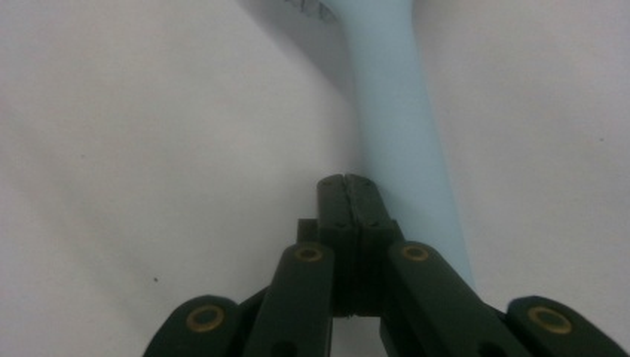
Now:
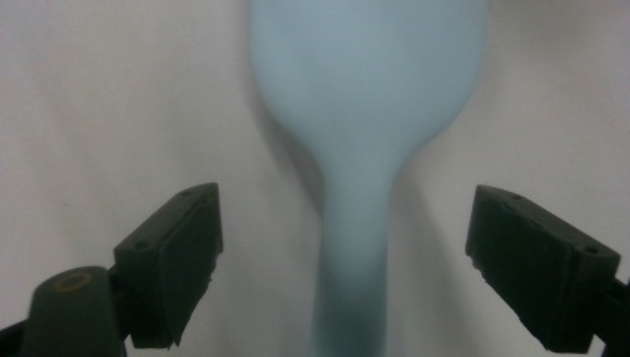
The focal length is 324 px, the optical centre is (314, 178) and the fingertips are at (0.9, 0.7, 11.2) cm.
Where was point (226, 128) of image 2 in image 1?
[229, 35]
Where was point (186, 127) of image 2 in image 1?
[188, 45]
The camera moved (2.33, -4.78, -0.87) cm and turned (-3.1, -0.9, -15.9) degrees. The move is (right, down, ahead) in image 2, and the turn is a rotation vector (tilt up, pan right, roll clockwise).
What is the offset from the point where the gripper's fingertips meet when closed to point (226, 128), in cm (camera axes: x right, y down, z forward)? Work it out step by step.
Same point in image 1: (229, 35)
Lens distortion: small
Without the rotation = (229, 35) rotated by (3.1, 0.9, 15.9) degrees = (278, -4)
Parallax in y = -4 - 128 = -132 px
Pixels from centre = -4 - 178 = -182 px
Depth = (focal length · move down - pixels from centre · move ahead) / parallax = (324 · (-4.78) - (-182) · (-0.87)) / (-132) = (-1548.72 - 158.34) / (-132) = -1707.06 / (-132) = 12.9 cm
Right of the camera = (x - centre x) · depth / focal length = (226 - 314) · 12.9 / 324 = -3.5 cm
Down from the camera = (y - centre y) · depth / focal length = (128 - 178) · 12.9 / 324 = -2.0 cm
From the fingertips = (right, down, depth) - fingertips = (-3.5, -2.0, 12.9) - (0.9, 0.7, 11.2) = (-4.4, -2.7, 1.7) cm
Between the fingers? no
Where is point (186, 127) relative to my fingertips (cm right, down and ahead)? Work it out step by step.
Same point in image 1: (188, 45)
Lens distortion: small
Without the rotation = (188, 45) rotated by (3.1, 0.9, 15.9) degrees = (235, -5)
Parallax in y = -5 - 127 = -132 px
Pixels from centre = -5 - 178 = -183 px
Depth = (focal length · move down - pixels from centre · move ahead) / parallax = (324 · (-4.78) - (-183) · (-0.87)) / (-132) = (-1548.72 - 159.21) / (-132) = -1707.93 / (-132) = 12.9 cm
Right of the camera = (x - centre x) · depth / focal length = (186 - 314) · 12.9 / 324 = -5.1 cm
Down from the camera = (y - centre y) · depth / focal length = (127 - 178) · 12.9 / 324 = -2.0 cm
From the fingertips = (right, down, depth) - fingertips = (-5.1, -2.0, 12.9) - (0.9, 0.7, 11.2) = (-6.0, -2.7, 1.7) cm
Between the fingers? no
